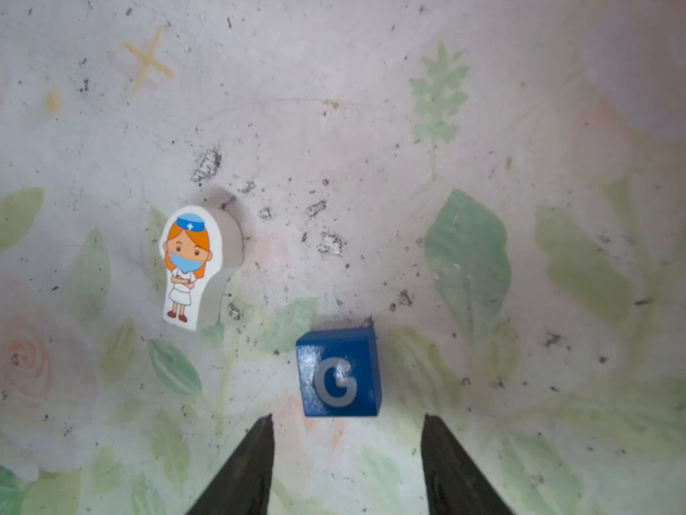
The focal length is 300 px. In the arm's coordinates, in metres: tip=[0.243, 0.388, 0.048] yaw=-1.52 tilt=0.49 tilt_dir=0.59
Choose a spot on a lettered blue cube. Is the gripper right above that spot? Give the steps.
Lettered blue cube: at (336, 355)
Going straight down, the gripper lands at: (359, 402)
Error right in the picture ~ -0.009 m
Error up in the picture ~ 0.015 m
Picture right, in the arm's axes = (cos(yaw), sin(yaw)) = (cos(-1.52), sin(-1.52)) = (0.051, -0.999)
Picture up, in the arm's axes = (-sin(yaw), cos(yaw)) = (0.999, 0.051)
Move = error right * picture right + error up * picture up = -0.009 * (0.051, -0.999) + 0.015 * (0.999, 0.051) = (0.015, 0.010) m
Target = tip + move = (0.243, 0.388) + (0.015, 0.010) = (0.258, 0.398) m
Length of the move = sqrt(0.015**2 + 0.010**2) = 0.018 m
Lined up (within 0.02 m)? 0.018 < 0.02, so yes
